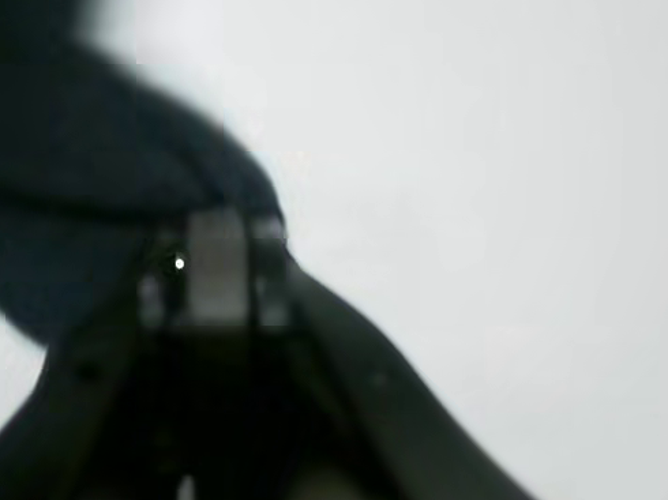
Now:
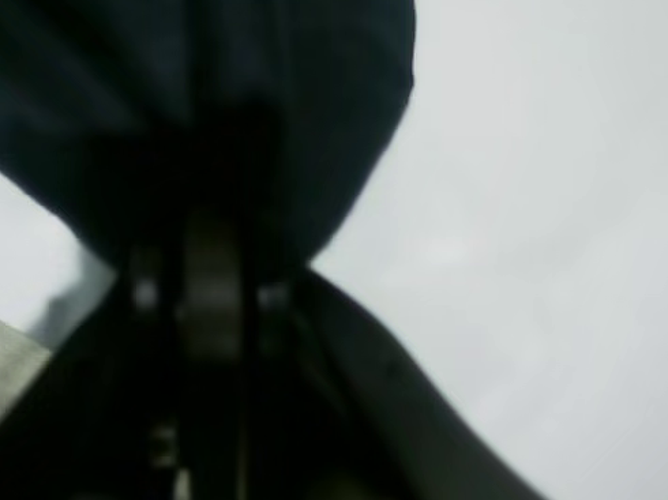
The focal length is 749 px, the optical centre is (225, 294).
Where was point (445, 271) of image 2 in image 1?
out of view
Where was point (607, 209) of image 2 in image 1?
out of view
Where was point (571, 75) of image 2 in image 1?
[620, 449]
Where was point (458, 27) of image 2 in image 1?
[510, 430]
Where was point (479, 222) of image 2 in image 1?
out of view
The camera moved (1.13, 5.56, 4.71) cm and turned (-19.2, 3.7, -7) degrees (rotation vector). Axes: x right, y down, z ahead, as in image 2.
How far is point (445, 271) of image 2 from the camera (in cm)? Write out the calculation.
Same point in image 1: out of view, so can't triangulate
Estimated depth ≈ 29.1 cm
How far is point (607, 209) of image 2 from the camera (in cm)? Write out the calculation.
Same point in image 1: out of view, so can't triangulate
Estimated depth ≈ 29.9 cm
